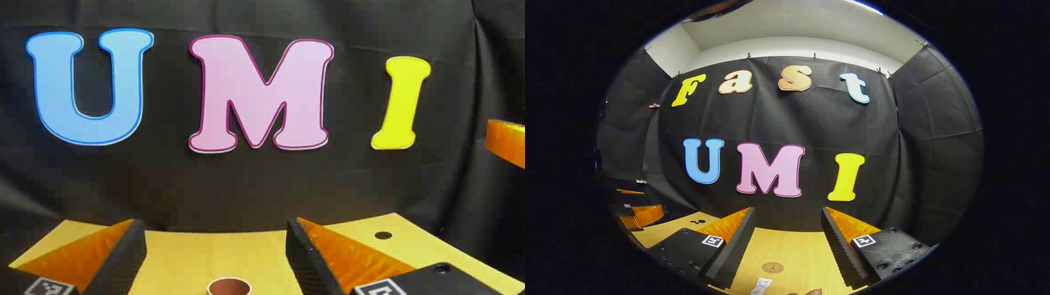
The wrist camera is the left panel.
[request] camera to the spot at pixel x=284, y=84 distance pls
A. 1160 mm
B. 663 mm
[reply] B.
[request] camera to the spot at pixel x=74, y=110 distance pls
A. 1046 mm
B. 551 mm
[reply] B.
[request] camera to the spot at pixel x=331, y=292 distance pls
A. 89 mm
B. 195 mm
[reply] A.
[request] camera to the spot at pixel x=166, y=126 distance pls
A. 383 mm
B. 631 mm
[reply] B.
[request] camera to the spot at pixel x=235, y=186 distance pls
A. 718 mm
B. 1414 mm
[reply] A.
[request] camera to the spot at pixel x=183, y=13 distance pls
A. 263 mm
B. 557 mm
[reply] B.
